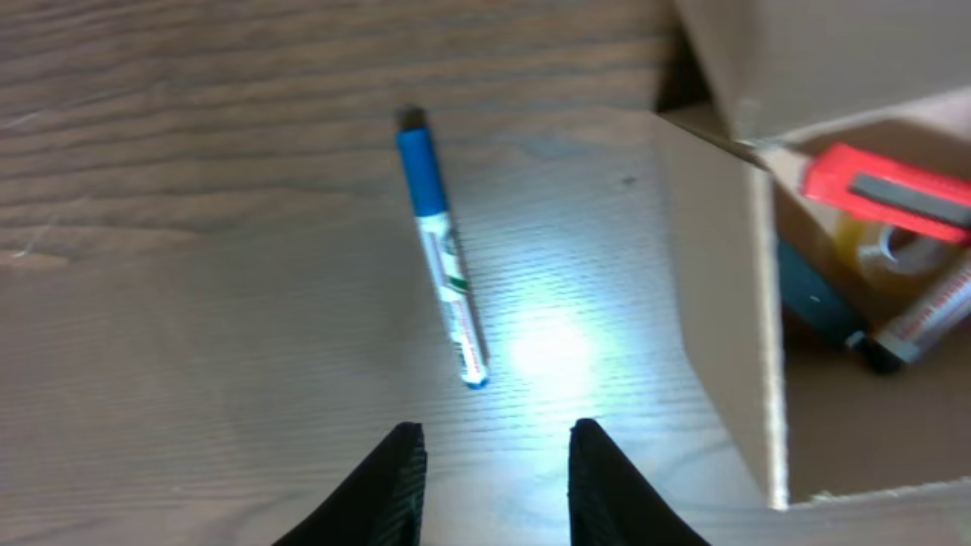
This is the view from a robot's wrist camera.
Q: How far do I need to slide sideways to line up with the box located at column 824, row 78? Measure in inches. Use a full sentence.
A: With respect to the gripper tips, the lateral displacement of the box located at column 824, row 78 is 3.5 inches to the right.
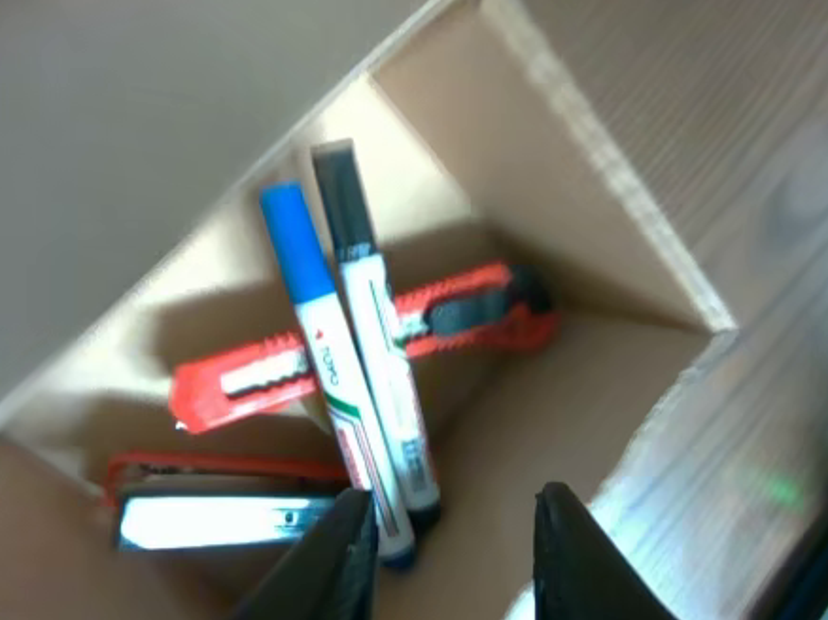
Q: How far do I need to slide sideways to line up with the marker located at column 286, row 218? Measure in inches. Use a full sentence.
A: With respect to the gripper tips, the lateral displacement of the marker located at column 286, row 218 is 1.9 inches to the left.
